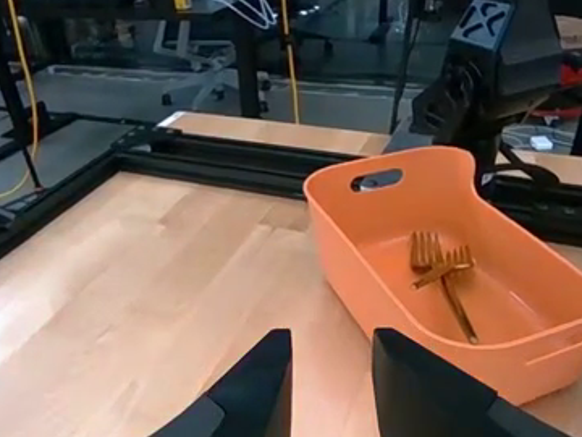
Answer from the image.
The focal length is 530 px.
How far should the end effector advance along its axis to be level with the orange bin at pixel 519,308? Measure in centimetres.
Around 24.2 centimeters.
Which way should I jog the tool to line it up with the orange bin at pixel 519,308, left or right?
Right.
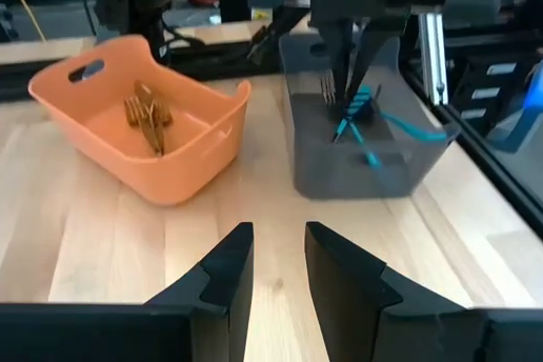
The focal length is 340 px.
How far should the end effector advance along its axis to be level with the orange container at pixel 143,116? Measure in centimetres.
Around 30.0 centimeters.
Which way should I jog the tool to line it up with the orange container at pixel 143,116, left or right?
Left.
